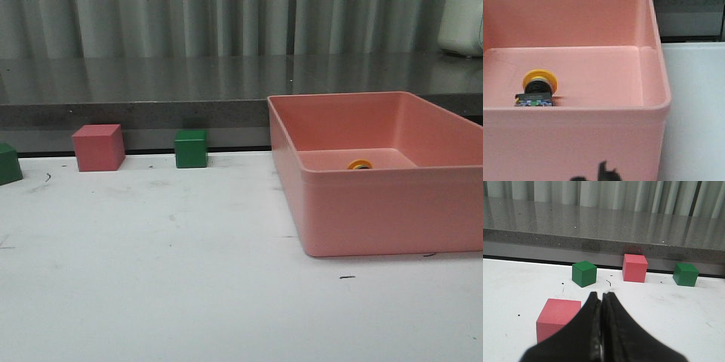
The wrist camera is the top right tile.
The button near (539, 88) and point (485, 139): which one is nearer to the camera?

Looking at the button near (539, 88) and point (485, 139), what sits nearer the lens is point (485, 139).

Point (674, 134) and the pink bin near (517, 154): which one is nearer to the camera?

Looking at point (674, 134) and the pink bin near (517, 154), what sits nearer the lens is the pink bin near (517, 154).

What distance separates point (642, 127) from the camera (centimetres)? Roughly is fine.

From where the picture was taken, point (642, 127) is about 27 cm away.

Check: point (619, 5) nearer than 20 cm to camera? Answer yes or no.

no

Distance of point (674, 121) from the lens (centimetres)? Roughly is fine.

Point (674, 121) is at a depth of 43 cm.

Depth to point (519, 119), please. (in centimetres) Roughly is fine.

Point (519, 119) sits 27 cm from the camera.

